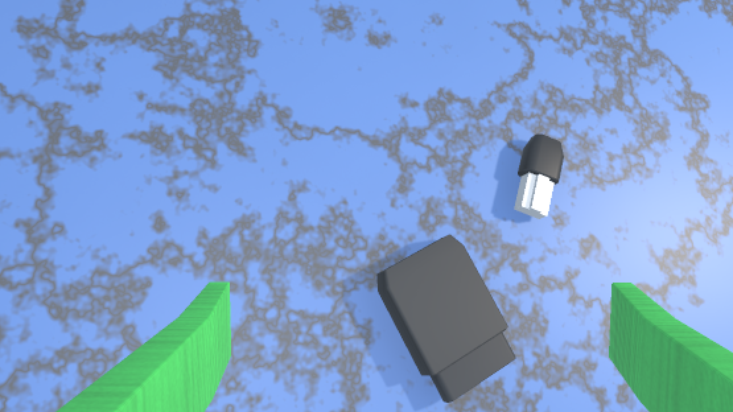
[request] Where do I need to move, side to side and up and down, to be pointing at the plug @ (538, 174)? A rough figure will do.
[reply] 6 centimeters right; 1 centimeter up
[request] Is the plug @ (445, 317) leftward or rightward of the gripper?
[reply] Right
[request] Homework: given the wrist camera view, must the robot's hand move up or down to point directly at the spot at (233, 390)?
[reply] Down
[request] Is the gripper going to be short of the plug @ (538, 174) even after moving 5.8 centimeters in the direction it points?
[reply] Yes
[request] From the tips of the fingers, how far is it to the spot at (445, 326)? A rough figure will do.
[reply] Roughly 10 centimeters
